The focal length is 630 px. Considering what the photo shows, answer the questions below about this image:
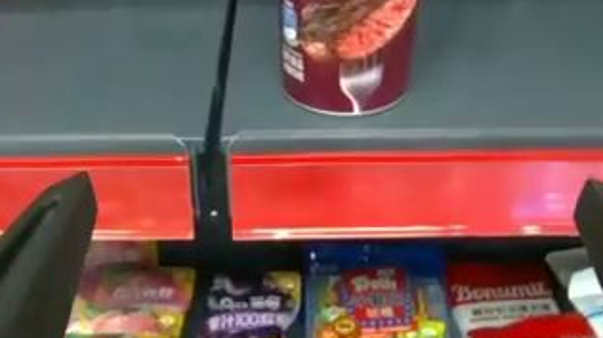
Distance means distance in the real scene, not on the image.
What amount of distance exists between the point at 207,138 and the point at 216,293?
0.447 metres

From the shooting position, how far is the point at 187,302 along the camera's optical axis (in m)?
0.695

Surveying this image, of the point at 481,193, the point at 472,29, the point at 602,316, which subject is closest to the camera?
the point at 481,193

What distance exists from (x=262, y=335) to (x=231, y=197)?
411 millimetres

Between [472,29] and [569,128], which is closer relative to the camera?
[569,128]

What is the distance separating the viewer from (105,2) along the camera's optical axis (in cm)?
40.8

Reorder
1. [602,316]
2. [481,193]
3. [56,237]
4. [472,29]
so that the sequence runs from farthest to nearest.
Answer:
[602,316], [472,29], [481,193], [56,237]

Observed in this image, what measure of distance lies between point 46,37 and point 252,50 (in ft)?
0.409

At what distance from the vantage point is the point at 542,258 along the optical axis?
75.3 cm

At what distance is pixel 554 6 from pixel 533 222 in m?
0.167

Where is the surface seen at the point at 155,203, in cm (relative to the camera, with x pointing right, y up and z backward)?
(-6.8, -1.6, -28.8)

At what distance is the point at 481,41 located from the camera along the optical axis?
361mm

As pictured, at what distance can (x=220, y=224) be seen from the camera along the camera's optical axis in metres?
0.293

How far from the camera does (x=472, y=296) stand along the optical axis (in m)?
0.711

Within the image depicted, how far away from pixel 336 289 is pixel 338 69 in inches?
17.04

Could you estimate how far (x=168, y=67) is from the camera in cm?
34.2

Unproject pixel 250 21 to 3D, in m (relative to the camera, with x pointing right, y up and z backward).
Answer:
(-0.031, 0.086, -0.381)

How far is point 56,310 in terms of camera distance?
100 millimetres

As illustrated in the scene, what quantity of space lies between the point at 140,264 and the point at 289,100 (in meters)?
0.489

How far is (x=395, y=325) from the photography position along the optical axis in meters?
0.652

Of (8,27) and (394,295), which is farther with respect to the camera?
(394,295)

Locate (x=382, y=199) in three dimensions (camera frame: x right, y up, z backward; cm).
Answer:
(3.6, -1.4, -28.6)

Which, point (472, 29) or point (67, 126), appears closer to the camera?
point (67, 126)
